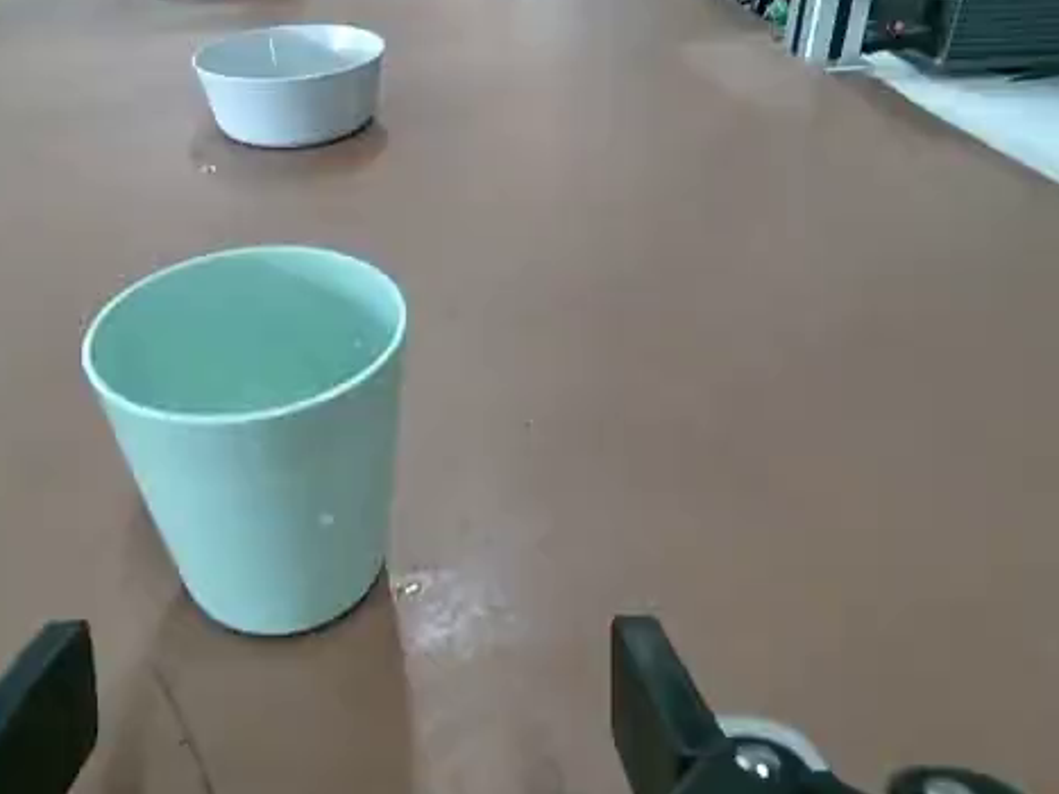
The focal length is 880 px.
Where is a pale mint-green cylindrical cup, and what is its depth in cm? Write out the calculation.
Position in the image: (241, 368)
Edge pixels: (208, 256), (363, 595)
Size in the image = √((363 - 208)² + (595 - 256)²) = 373 px
Real size ≈ 10.0 cm
Depth = focal length · real size / size in the image = 880 · 10.0 / 373 = 23.6 cm
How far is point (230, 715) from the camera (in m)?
0.214
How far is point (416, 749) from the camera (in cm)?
20.4
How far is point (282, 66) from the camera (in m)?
0.585
